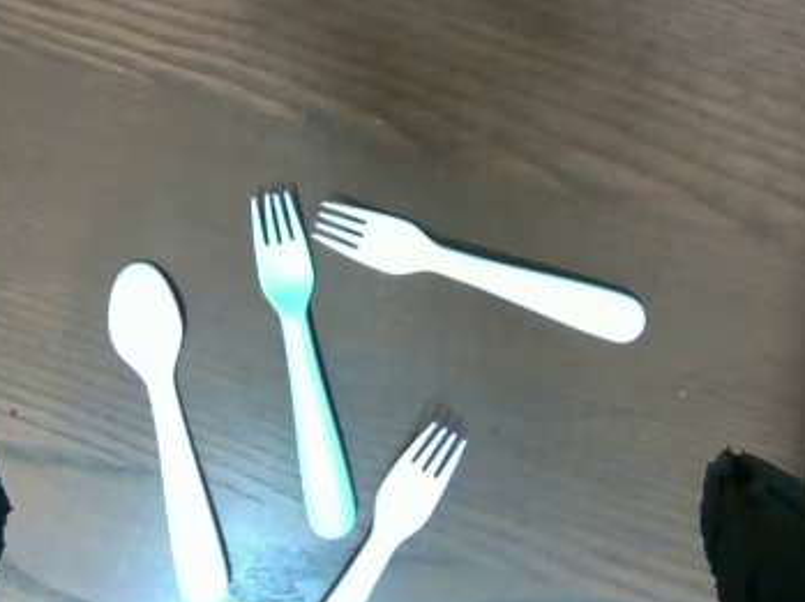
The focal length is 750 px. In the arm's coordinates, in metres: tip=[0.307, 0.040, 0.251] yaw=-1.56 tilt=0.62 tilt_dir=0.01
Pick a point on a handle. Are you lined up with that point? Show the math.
Handle: at (330, 508)
Where the gripper would land if lowered vertically: (342, 389)
Error right in the image ≈ -0.005 m
Error up in the image ≈ -0.054 m
Image right, in the arm's axes = (cos(yaw), sin(yaw)) = (cos(-1.56), sin(-1.56)) = (0.011, -1.000)
Image up, in the arm's axes = (-sin(yaw), cos(yaw)) = (1.000, 0.011)
Move = error right * image right + error up * image up = -0.005 * (0.011, -1.000) + (-0.054) * (1.000, 0.011) = (-0.054, 0.004) m
Target = tip + move = (0.307, 0.040) + (-0.054, 0.004) = (0.253, 0.044) m
Distance to move = sqrt((-0.054)^2 + 0.004^2) = 0.054 m
Lined up (within 0.02 m)? 0.054 >= 0.02, so no
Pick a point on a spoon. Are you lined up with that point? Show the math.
Spoon: at (146, 328)
Where the gripper would land if lowered vertically: (342, 389)
Error right in the image ≈ -0.093 m
Error up in the image ≈ 0.027 m
Image right, in the arm's axes = (cos(yaw), sin(yaw)) = (cos(-1.56), sin(-1.56)) = (0.011, -1.000)
Image up, in the arm's axes = (-sin(yaw), cos(yaw)) = (1.000, 0.011)
Move = error right * image right + error up * image up = -0.093 * (0.011, -1.000) + 0.027 * (1.000, 0.011) = (0.026, 0.093) m
Target = tip + move = (0.307, 0.040) + (0.026, 0.093) = (0.333, 0.133) m
Distance to move = sqrt(0.026^2 + 0.093^2) = 0.097 m
Lined up (within 0.02 m)? 0.097 >= 0.02, so no
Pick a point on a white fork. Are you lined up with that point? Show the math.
White fork: at (363, 231)
Where the gripper would land if lowered vertically: (342, 389)
Error right in the image ≈ 0.010 m
Error up in the image ≈ 0.074 m
Image right, in the arm's axes = (cos(yaw), sin(yaw)) = (cos(-1.56), sin(-1.56)) = (0.011, -1.000)
Image up, in the arm's axes = (-sin(yaw), cos(yaw)) = (1.000, 0.011)
Move = error right * image right + error up * image up = 0.010 * (0.011, -1.000) + 0.074 * (1.000, 0.011) = (0.074, -0.009) m
Target = tip + move = (0.307, 0.040) + (0.074, -0.009) = (0.381, 0.031) m
Distance to move = sqrt(0.074^2 + (-0.009)^2) = 0.075 m
Lined up (within 0.02 m)? 0.075 >= 0.02, so no
